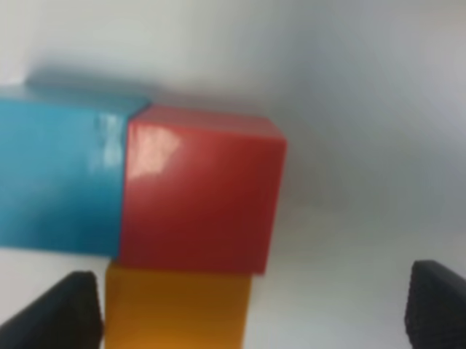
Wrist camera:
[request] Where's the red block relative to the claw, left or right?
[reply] left
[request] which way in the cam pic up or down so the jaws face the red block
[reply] up
